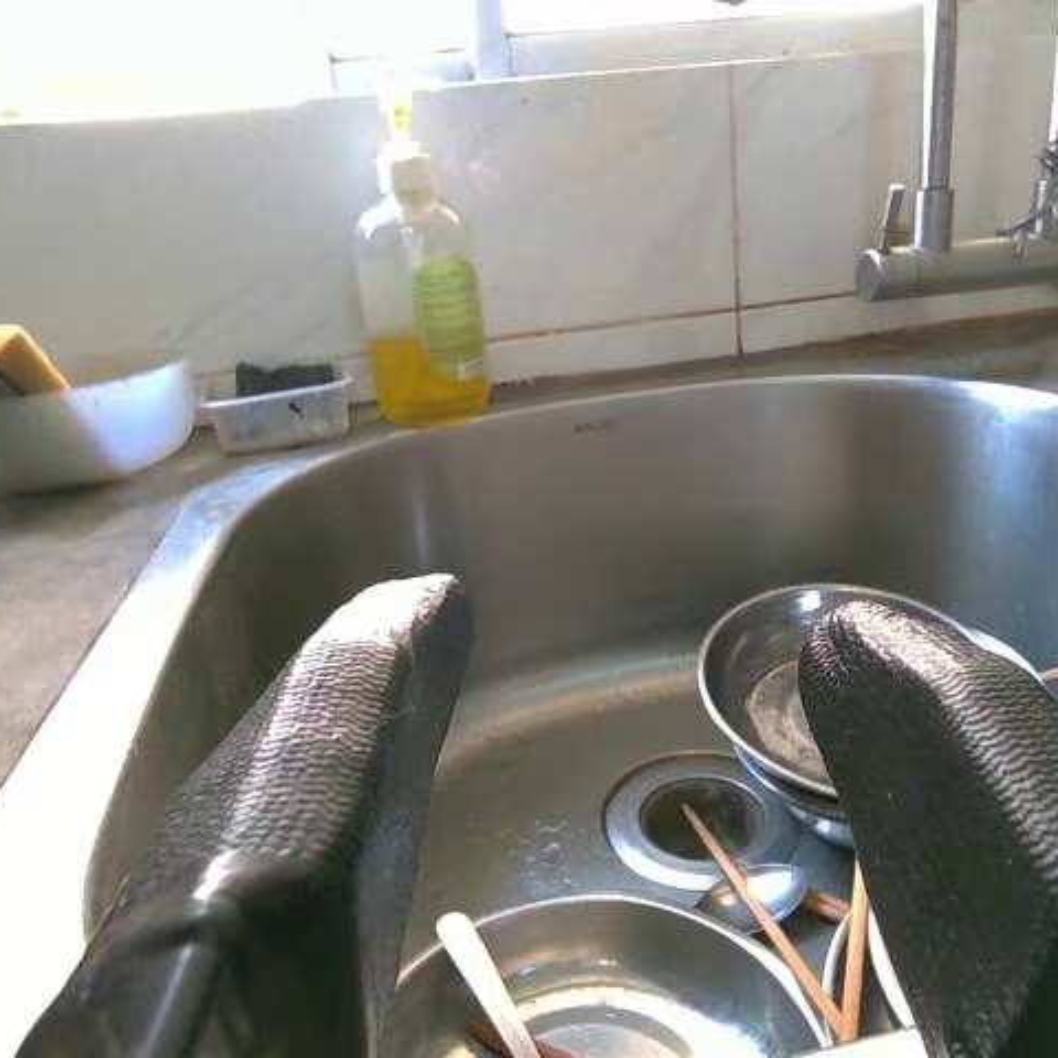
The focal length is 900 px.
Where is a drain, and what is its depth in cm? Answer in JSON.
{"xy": [646, 827], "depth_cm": 50.3}
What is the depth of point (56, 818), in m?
0.21
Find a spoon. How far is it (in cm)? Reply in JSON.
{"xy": [779, 882], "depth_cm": 43.7}
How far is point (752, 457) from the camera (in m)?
0.59
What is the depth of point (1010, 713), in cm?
7.2
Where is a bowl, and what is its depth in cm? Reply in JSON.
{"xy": [122, 417], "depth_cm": 46.9}
